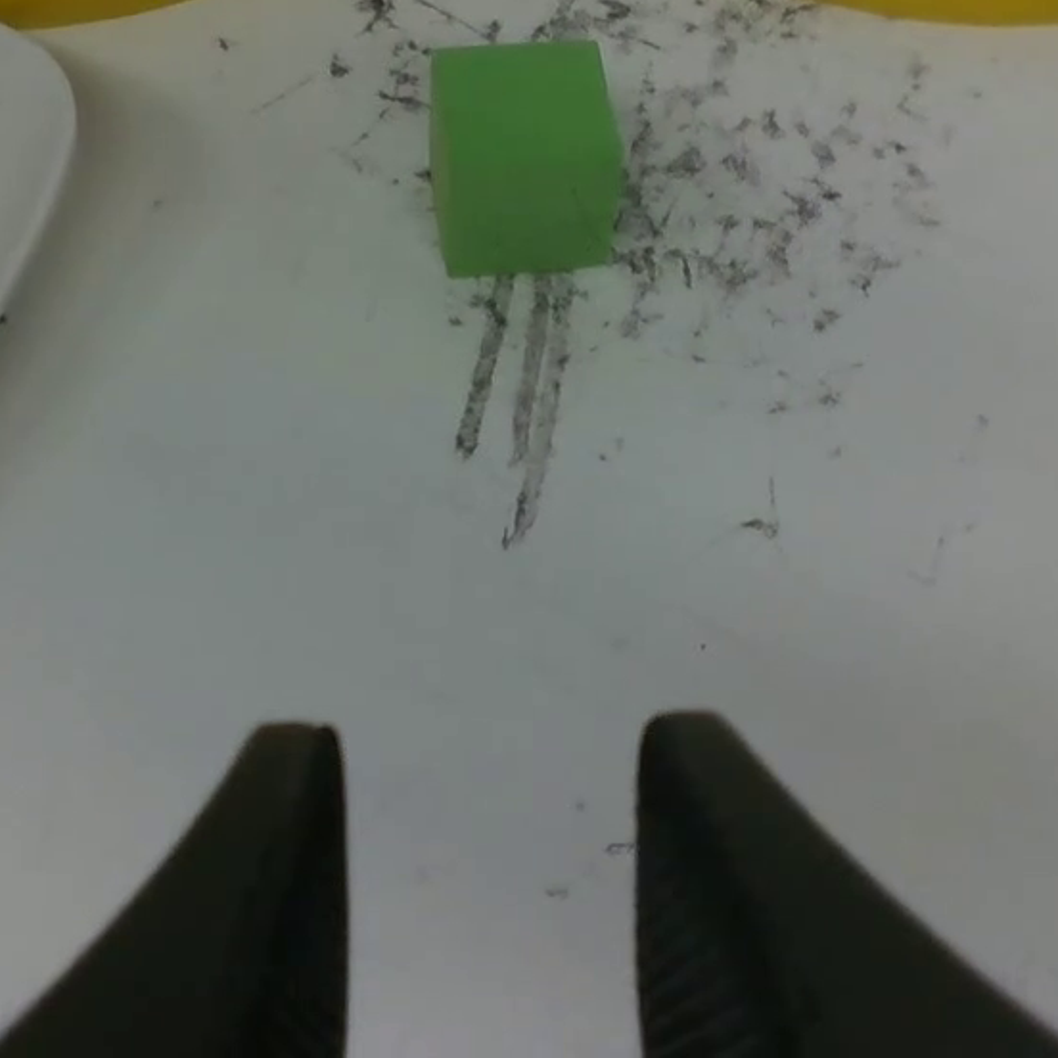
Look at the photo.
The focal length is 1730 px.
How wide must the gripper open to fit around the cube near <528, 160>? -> 1.5 inches.
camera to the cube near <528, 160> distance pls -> 13.3 inches.
